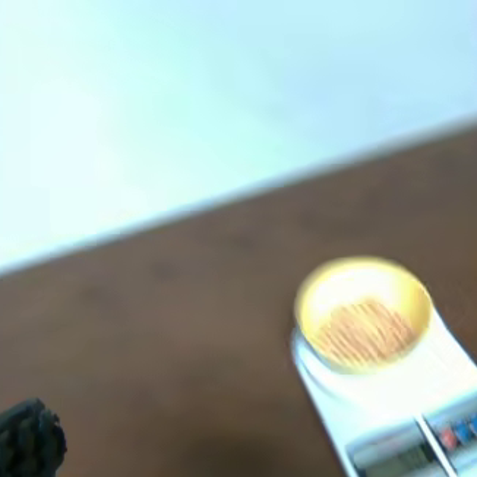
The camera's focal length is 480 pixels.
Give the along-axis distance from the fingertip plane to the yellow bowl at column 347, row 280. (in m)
Looks like 0.349 meters.
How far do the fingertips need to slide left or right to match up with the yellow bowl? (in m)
I'd say 0.062 meters right.
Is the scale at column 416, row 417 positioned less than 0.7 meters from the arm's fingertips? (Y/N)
Y
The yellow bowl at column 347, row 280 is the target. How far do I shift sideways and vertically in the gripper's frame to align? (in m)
Shift 0.062 meters right and 0.151 meters down.
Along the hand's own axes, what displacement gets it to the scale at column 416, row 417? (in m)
You'd move 0.118 meters right, 0.238 meters down and 0.250 meters forward.
